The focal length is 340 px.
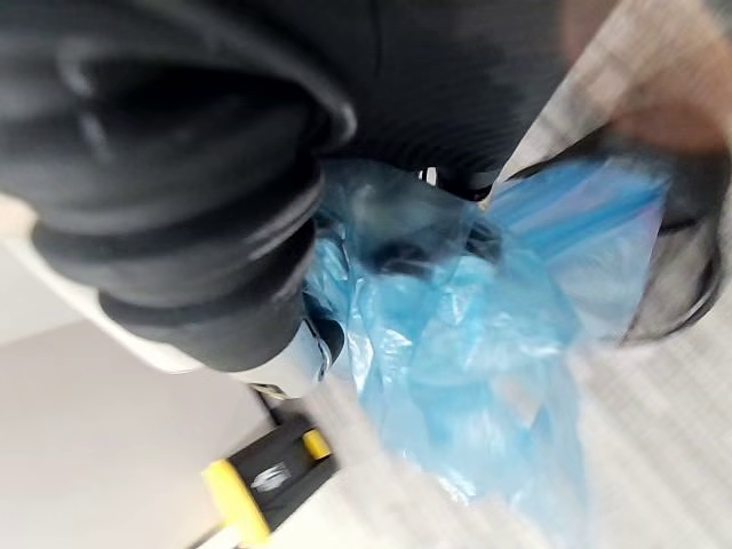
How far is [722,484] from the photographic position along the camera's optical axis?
54.3 cm

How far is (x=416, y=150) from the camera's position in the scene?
0.08 m

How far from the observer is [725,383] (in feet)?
1.62

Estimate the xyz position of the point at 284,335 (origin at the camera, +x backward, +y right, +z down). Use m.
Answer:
(-0.081, -0.017, 0.011)

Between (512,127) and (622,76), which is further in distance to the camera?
(622,76)

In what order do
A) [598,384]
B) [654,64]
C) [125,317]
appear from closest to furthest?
1. [125,317]
2. [654,64]
3. [598,384]

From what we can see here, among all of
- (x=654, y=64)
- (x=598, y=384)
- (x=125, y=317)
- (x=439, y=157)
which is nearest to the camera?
(x=125, y=317)

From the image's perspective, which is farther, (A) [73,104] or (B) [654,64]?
(B) [654,64]

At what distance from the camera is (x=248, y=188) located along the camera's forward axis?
4.8 centimetres

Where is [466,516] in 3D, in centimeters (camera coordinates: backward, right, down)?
(-105.6, 33.7, 70.6)

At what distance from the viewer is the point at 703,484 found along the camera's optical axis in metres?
0.56

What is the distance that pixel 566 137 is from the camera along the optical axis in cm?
53.4

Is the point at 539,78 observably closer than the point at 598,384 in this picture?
Yes

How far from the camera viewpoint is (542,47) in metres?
0.05

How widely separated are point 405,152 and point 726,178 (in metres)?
0.56

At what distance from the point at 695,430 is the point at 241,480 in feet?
4.11

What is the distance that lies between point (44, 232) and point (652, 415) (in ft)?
2.65

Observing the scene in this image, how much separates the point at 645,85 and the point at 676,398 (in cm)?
48.0

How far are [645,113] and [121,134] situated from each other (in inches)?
24.14

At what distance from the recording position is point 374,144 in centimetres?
7.0

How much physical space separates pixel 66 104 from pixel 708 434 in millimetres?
814

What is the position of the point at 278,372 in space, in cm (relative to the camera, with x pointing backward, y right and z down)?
(-10.6, -2.4, 2.6)

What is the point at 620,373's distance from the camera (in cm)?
60.2
